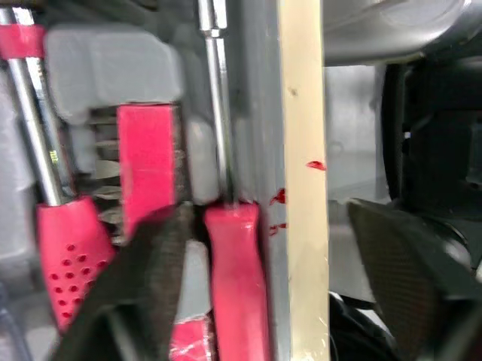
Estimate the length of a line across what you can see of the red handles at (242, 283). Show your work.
Physical span ≈ 2.0 cm
Opposite edges: (212, 286), (265, 281)
Span in the image = √((265 - 212)² + (286 - 281)²) = 53 px
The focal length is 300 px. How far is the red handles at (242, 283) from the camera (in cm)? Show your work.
Distance from the camera = focal length · physical span / span in the image = 300 · 2.0 / 53 = 11.3 cm
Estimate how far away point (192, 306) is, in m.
0.11
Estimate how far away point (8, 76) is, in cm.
7.8
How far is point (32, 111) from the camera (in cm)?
8.1
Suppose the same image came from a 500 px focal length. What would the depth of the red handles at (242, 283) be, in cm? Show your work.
Distance from the camera = focal length · physical span / span in the image = 500 · 2.0 / 53 = 18.9 cm
